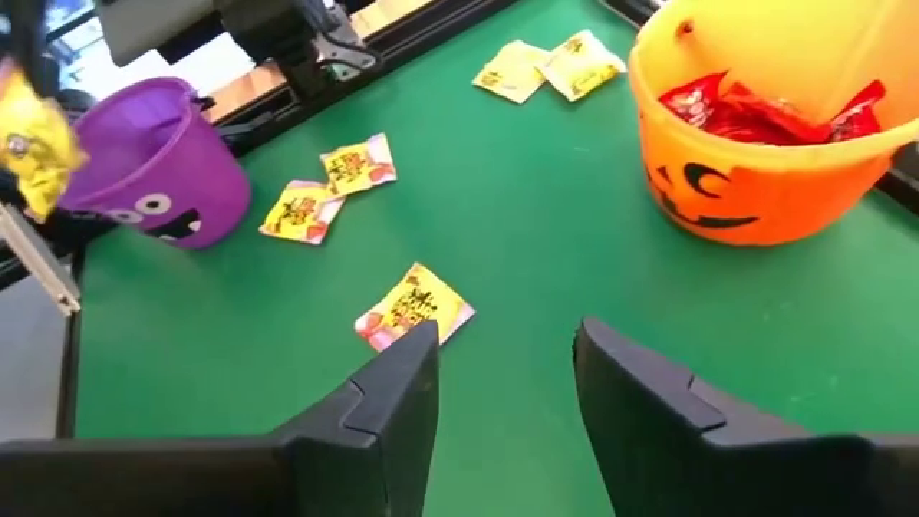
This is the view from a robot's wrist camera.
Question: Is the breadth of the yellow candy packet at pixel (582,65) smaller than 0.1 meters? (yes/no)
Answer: yes

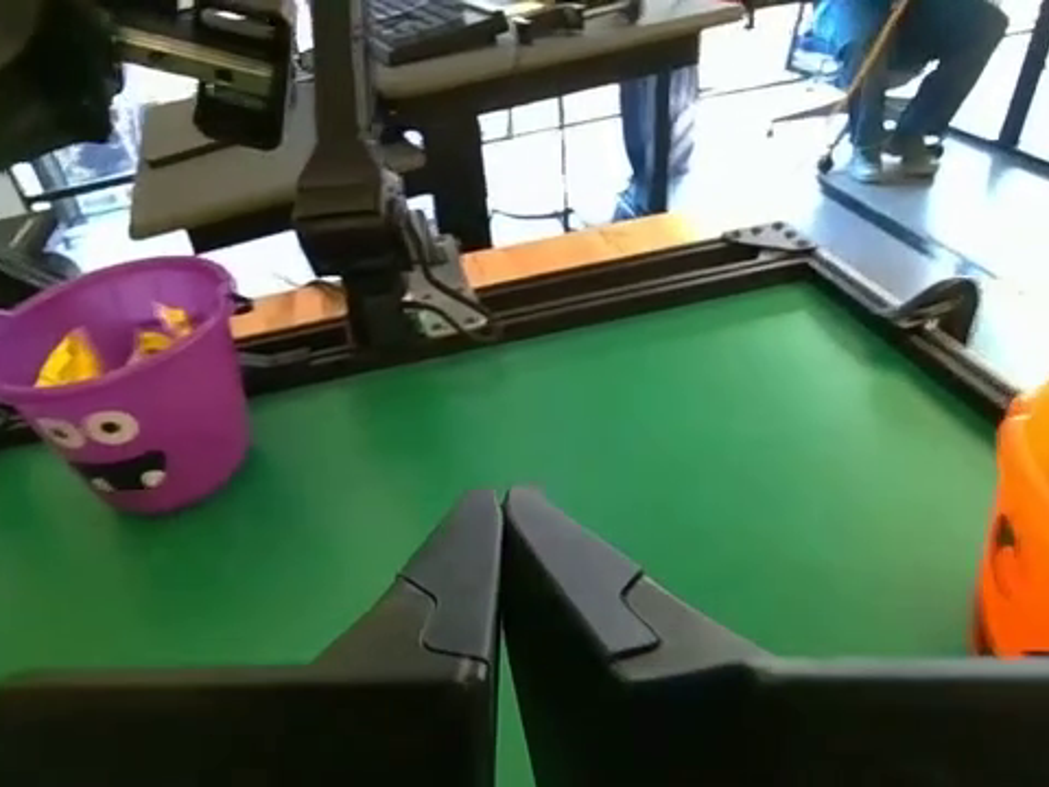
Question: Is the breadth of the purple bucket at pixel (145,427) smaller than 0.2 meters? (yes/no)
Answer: yes

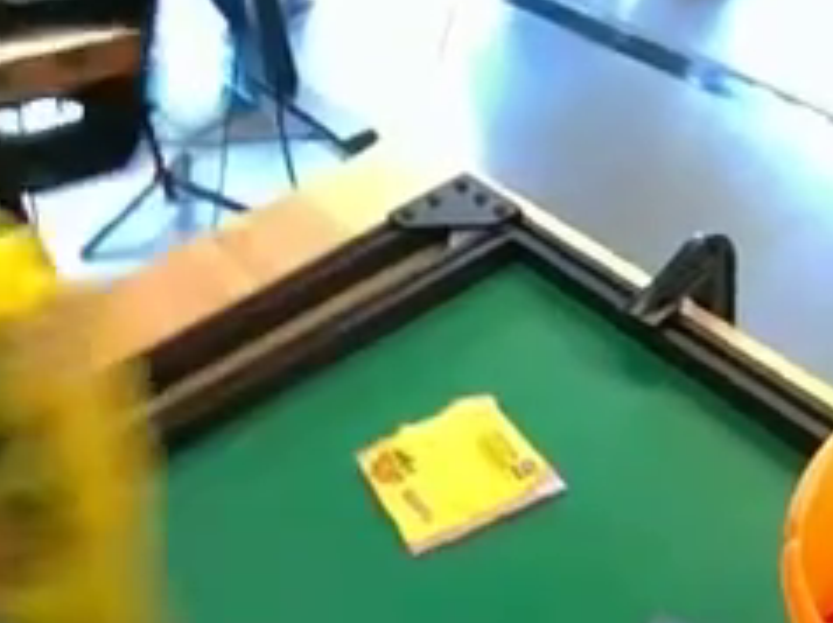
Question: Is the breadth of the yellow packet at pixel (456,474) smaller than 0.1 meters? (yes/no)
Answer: yes

